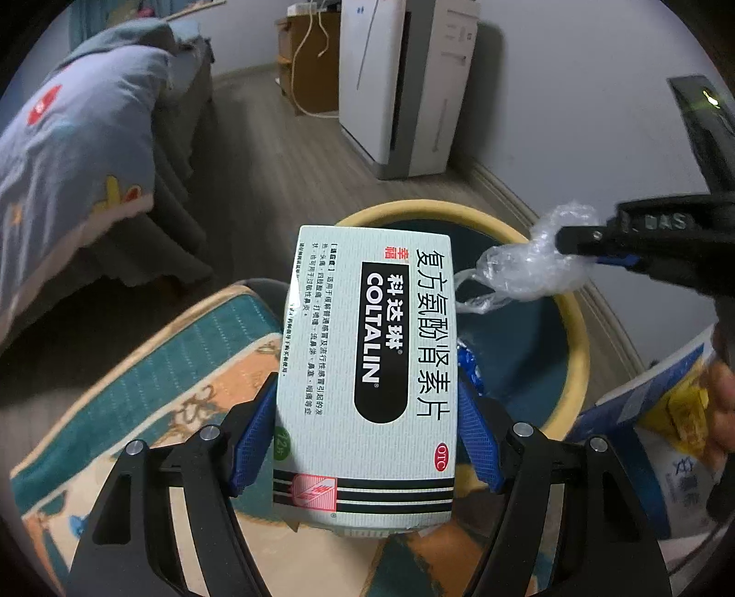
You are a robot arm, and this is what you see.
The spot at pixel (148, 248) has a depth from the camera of 35 cm.
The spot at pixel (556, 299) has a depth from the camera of 23 cm.
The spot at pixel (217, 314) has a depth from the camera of 22 cm.
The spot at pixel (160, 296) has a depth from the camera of 49 cm.
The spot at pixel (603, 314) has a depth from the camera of 47 cm.
